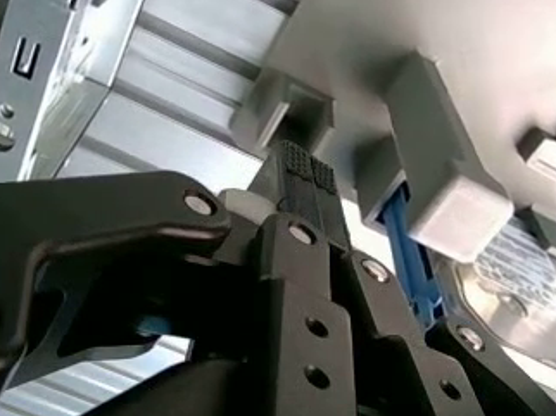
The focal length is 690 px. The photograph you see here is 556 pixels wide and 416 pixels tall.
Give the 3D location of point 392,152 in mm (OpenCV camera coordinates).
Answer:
(59, -29, 361)

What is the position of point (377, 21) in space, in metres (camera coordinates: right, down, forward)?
(0.049, -0.092, 0.345)

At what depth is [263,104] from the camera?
358mm

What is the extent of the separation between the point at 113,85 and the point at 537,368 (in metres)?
0.25

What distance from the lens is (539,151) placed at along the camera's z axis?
36.5cm

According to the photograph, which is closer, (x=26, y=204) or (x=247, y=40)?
(x=26, y=204)

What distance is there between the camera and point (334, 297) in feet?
0.41

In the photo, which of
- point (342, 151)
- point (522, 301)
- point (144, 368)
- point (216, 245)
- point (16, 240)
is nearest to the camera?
point (16, 240)

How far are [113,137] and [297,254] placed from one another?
0.946 feet

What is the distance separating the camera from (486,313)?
0.28 metres

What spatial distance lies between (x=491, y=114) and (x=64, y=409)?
356 millimetres

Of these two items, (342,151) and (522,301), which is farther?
(342,151)

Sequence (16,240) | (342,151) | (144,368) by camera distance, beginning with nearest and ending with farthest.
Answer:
(16,240) < (342,151) < (144,368)

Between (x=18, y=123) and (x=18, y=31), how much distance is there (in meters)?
0.03

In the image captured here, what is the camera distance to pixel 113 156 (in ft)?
1.28

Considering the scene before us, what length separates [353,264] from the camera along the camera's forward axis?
125 millimetres

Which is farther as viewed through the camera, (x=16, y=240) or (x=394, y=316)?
(x=394, y=316)

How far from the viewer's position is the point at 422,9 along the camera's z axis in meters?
0.34

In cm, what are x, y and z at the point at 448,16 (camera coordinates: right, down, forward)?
(8.3, -9.4, 34.3)

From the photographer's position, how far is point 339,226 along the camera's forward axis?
14.3 cm

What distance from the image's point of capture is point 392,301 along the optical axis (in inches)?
4.73

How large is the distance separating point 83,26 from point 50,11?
0.421ft

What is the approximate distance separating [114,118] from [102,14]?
7.2 cm
